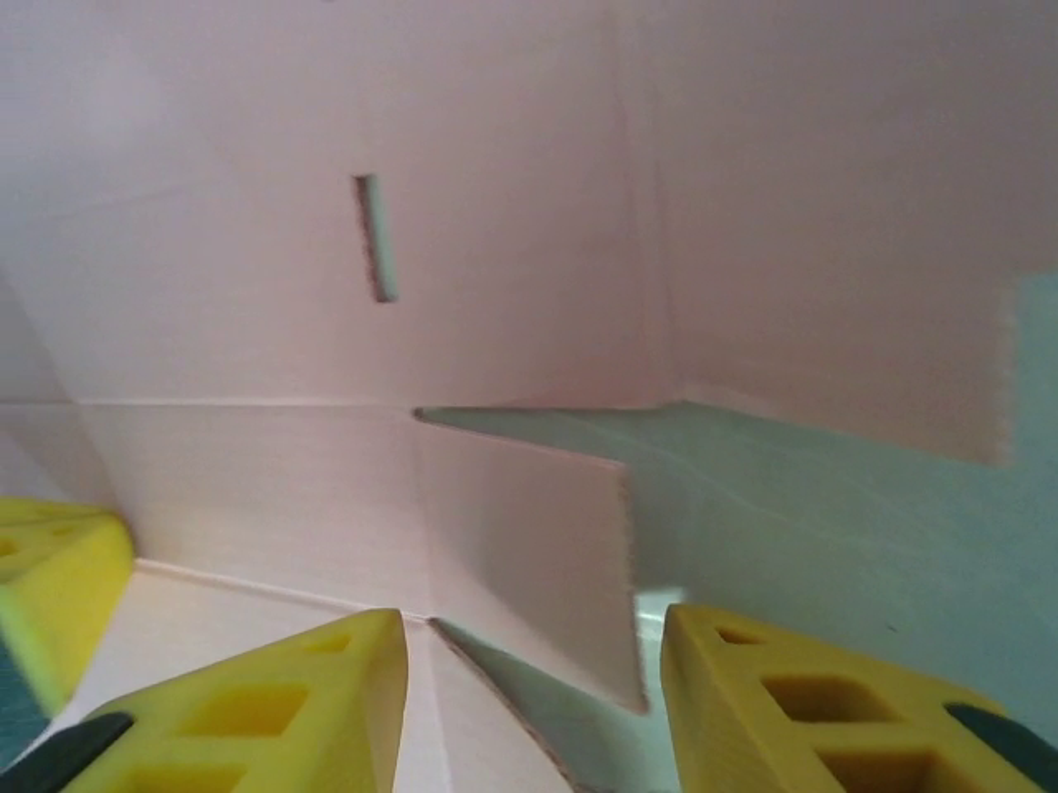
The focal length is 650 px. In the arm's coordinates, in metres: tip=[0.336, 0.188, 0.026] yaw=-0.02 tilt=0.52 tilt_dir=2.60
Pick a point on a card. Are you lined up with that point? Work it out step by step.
Card: pixel (529, 529)
Going straight down, the gripper lands at: (570, 597)
Gap right in the picture ~ -0.006 m
Gap up in the picture ~ 0.011 m
Picture right, in the arm's axes = (cos(yaw), sin(yaw)) = (cos(-0.02), sin(-0.02)) = (1.000, -0.020)
Picture up, in the arm's axes = (-sin(yaw), cos(yaw)) = (0.020, 1.000)
Move = gap right * picture right + gap up * picture up = -0.006 * (1.000, -0.020) + 0.011 * (0.020, 1.000) = (-0.006, 0.011) m
New position = tip + move = (0.336, 0.188) + (-0.006, 0.011) = (0.330, 0.199) m
Length of the move = sqrt((-0.006)**2 + 0.011**2) = 0.013 m
Lined up (within 0.02 m)? 0.013 < 0.02, so yes
